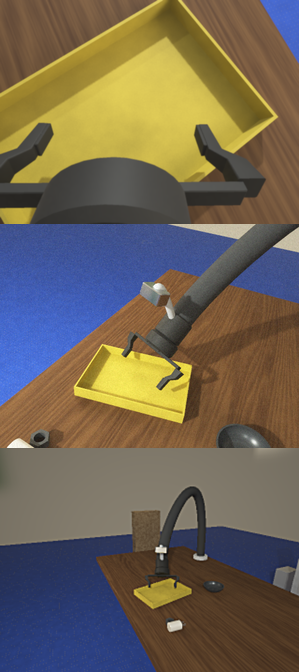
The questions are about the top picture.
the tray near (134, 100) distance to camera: 174 mm
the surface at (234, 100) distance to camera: 180 mm
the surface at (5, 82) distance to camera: 173 mm
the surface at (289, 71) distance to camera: 193 mm
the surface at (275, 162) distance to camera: 175 mm
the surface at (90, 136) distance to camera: 166 mm
